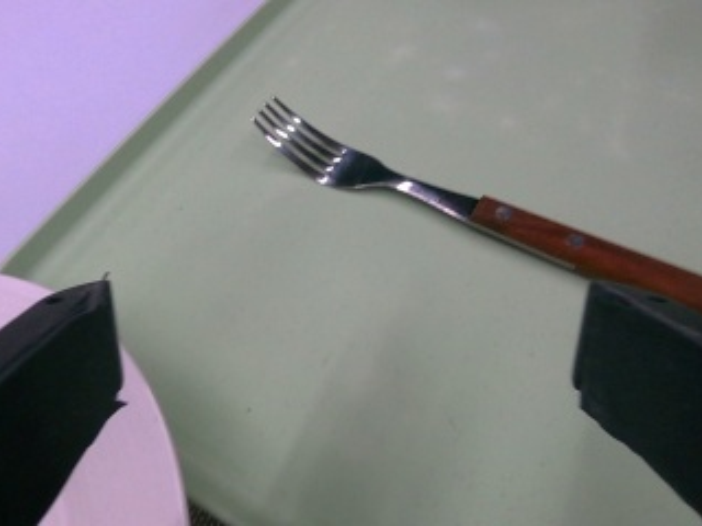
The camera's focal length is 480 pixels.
spatial distance the surface at (463, 88) to the fork at pixel (505, 213): 97 mm
the fork at pixel (505, 213) depth estimate: 204 mm
depth of the surface at (233, 220): 216 mm
the surface at (463, 88) depth: 266 mm
depth excess of the surface at (299, 329) over the surface at (490, 476): 29 mm
the surface at (424, 323) vs the surface at (218, 218) closest: the surface at (424, 323)
the surface at (143, 121) range from camera: 237 mm
